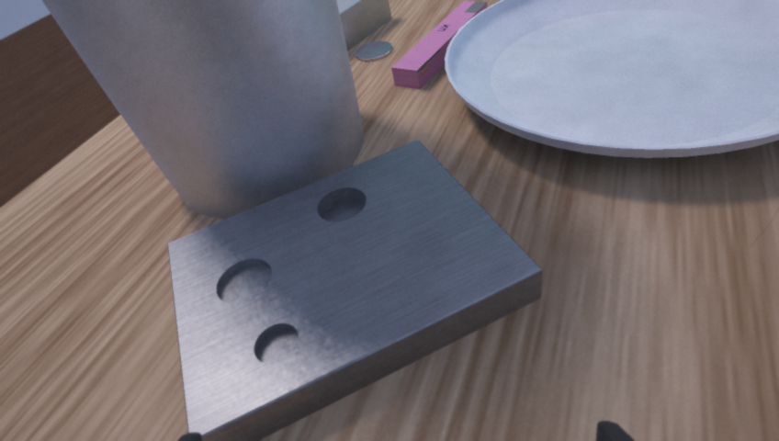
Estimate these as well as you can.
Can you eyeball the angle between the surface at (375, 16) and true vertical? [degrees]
~0 deg
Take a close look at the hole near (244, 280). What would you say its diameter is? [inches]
~0.7 inches
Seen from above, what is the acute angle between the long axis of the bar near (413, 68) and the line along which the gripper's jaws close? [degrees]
~57 deg
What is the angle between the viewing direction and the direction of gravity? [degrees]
~47 deg
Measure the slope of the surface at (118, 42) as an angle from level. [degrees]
~89 deg
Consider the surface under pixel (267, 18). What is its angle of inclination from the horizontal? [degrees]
~88 deg
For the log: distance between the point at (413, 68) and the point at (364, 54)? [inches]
~2.2 inches
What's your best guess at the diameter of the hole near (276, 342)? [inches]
~0.5 inches
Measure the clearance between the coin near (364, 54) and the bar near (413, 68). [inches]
~0.9 inches
